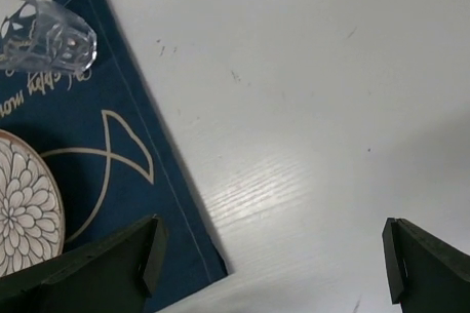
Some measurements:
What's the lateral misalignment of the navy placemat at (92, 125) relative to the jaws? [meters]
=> 0.214 m to the left
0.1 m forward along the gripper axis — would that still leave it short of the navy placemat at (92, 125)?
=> yes
